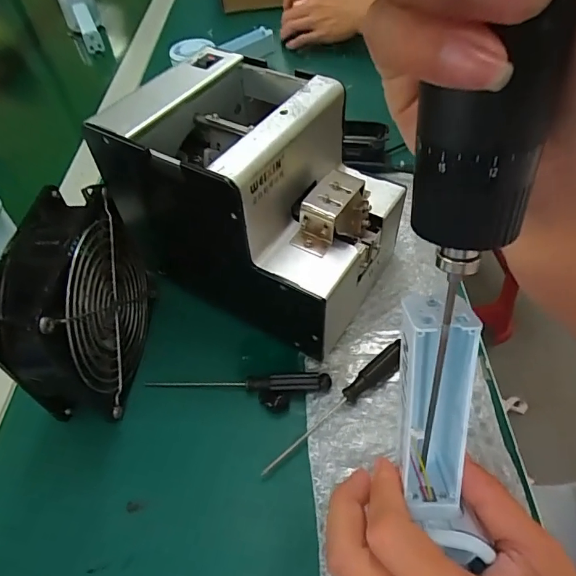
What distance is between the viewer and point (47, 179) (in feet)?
4.82

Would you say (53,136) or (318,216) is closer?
(318,216)

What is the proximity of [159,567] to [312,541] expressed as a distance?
0.09 m

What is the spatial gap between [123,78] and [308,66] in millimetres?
777

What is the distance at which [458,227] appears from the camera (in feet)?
0.43

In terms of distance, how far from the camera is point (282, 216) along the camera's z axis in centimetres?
31.7

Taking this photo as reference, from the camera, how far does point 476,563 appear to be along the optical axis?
0.637ft

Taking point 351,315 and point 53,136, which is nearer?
point 351,315

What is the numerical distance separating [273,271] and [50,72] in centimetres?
135.3

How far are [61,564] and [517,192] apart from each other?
299 mm

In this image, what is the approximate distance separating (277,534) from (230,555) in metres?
0.03

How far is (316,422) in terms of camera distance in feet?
0.98

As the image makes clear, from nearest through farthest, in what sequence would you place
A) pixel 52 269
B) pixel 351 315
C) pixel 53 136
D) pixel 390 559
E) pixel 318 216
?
pixel 390 559 < pixel 52 269 < pixel 318 216 < pixel 351 315 < pixel 53 136

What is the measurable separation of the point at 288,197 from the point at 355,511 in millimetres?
201

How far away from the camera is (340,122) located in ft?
1.05

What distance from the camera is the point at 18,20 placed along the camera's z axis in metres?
1.15

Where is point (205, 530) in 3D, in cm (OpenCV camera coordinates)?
(-4.9, 14.4, 26.7)

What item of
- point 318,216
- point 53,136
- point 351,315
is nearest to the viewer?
point 318,216

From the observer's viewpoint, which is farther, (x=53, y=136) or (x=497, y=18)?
(x=53, y=136)

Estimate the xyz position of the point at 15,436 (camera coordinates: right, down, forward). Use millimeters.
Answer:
(-184, 100, 304)

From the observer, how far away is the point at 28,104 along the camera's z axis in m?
1.32

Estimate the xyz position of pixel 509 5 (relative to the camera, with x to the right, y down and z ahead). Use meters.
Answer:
(0.045, -0.058, 0.092)

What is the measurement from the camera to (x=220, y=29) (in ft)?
2.56
